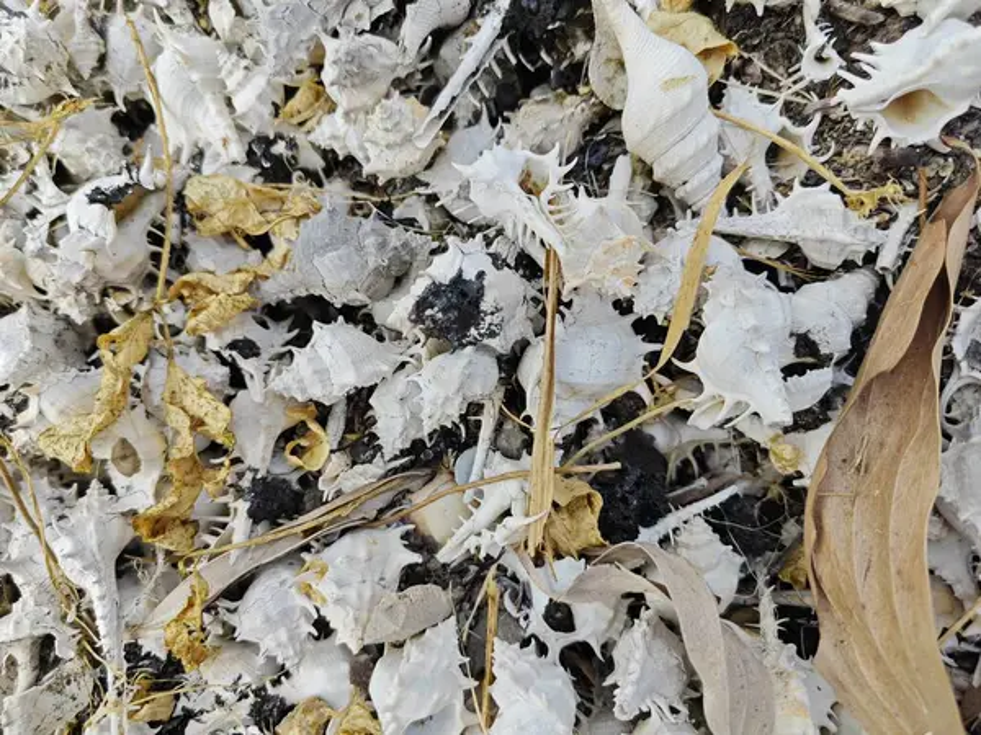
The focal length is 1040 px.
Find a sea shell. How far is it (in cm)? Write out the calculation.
Location: (810, 226)
Edge pixels: (720, 218), (886, 236)
Span in the image = √((886 - 720)² + (236 - 218)²) = 167 px
Actual span ≈ 6.2 cm
Depth = focal length · actual span / span in the image = 1040 · 6.2 / 167 = 38.6 cm
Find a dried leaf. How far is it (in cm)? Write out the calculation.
Location: (697, 267)
Edge pixels: (658, 369), (743, 162)
Span in the image = √((743 - 658)² + (369 - 162)²) = 224 px
Actual span ≈ 8.2 cm
Depth = focal length · actual span / span in the image = 1040 · 8.2 / 224 = 38.1 cm
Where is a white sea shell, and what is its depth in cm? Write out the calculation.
Location: (97, 569)
Edge pixels: (92, 482), (116, 701)
Span in the image = √((116 - 92)² + (701 - 482)²) = 220 px
Actual span ≈ 8.8 cm
Depth = focal length · actual span / span in the image = 1040 · 8.8 / 220 = 41.6 cm
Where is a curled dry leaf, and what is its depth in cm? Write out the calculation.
Location: (185, 459)
Edge pixels: (170, 547), (201, 379)
Span in the image = √((201 - 170)² + (547 - 379)²) = 171 px
Actual span ≈ 6.9 cm
Depth = focal length · actual span / span in the image = 1040 · 6.9 / 171 = 42.0 cm
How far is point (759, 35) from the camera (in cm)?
40.4
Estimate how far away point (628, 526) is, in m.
0.399
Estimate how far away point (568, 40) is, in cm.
41.9
